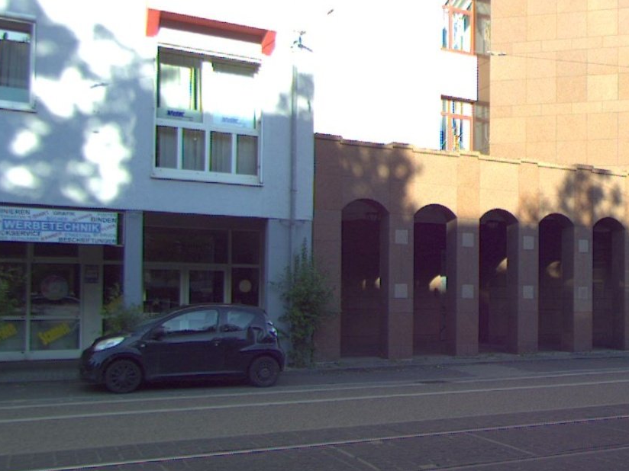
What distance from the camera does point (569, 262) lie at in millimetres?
19256

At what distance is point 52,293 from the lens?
18302 millimetres

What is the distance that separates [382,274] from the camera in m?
17.7

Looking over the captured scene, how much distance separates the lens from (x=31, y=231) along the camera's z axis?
15379mm

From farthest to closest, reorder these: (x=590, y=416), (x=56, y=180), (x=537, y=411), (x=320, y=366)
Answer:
(x=320, y=366), (x=56, y=180), (x=537, y=411), (x=590, y=416)

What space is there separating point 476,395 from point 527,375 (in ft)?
11.4

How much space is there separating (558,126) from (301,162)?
8566 mm

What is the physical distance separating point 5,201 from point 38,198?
1.74ft

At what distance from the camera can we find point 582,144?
20.9 metres

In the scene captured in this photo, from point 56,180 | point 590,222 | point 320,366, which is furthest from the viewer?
point 590,222

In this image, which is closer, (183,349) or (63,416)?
(63,416)

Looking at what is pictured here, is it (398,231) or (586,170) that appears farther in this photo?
(586,170)

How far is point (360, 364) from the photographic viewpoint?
57.3 feet

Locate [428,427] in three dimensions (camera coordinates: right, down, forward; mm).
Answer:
(1431, 2338, 9335)

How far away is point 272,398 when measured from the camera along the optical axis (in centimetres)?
1368

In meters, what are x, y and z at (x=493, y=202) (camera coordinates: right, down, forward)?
(4.50, -0.82, 18.53)

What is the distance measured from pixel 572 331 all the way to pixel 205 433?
12437mm

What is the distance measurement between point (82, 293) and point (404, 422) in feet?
34.7

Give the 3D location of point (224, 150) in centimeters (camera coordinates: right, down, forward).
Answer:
(-183, -174, 1706)

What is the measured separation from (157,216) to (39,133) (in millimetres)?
2468

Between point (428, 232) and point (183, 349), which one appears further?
point (428, 232)

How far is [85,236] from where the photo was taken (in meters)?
15.7

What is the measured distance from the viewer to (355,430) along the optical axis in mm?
9561
